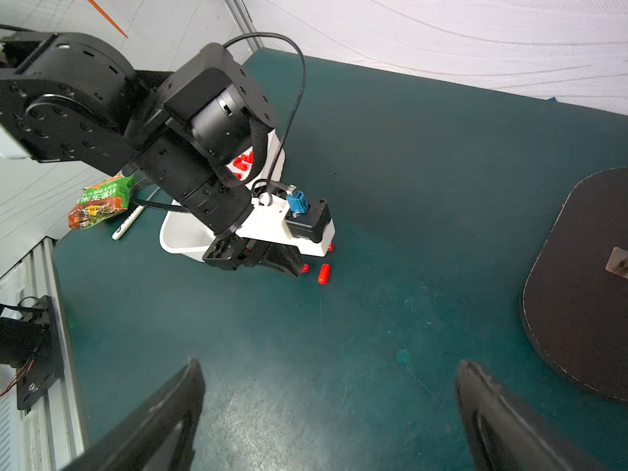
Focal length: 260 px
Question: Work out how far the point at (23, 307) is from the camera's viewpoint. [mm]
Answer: ~522 millimeters

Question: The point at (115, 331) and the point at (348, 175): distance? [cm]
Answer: ~45.1 centimeters

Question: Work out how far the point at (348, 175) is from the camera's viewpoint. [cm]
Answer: ~43.8 centimeters

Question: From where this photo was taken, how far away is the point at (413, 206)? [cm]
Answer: ~36.7 centimeters

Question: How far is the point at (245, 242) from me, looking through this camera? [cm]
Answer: ~29.6 centimeters

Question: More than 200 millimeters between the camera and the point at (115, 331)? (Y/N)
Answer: Y

